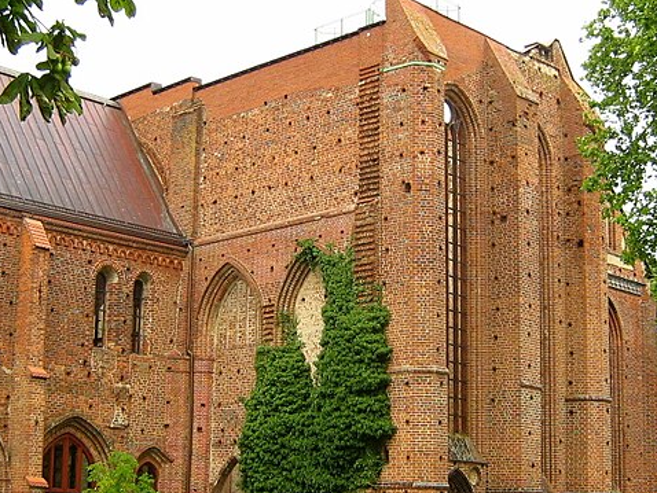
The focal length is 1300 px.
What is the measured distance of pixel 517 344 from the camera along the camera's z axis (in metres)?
31.6

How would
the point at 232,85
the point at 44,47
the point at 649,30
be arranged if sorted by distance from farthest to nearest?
the point at 232,85, the point at 649,30, the point at 44,47

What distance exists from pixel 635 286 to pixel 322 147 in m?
14.9

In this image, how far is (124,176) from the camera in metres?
35.7

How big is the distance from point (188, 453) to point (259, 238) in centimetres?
593

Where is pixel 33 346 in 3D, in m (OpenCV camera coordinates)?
(-6.86, 2.33, 30.08)

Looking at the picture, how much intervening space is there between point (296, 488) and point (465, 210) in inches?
325

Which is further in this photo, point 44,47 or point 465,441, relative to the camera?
point 465,441

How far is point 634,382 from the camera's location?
41.1m

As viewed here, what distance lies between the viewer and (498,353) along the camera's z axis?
1255 inches

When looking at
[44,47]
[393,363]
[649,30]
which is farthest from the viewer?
[393,363]

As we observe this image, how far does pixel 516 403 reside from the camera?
31.4 metres

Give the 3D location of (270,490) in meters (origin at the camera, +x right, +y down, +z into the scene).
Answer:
(-1.37, 5.74, 30.29)

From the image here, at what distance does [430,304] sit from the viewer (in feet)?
95.2

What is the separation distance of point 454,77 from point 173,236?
8.55m

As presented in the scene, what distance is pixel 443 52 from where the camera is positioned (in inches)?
1209

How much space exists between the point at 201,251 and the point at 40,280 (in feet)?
18.3

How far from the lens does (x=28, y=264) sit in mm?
30418

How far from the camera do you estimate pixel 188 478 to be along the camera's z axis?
3351 centimetres

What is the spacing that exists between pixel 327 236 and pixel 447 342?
383 centimetres

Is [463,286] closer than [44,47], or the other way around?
[44,47]

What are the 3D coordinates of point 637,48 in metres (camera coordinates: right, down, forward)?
(5.74, -3.68, 24.39)
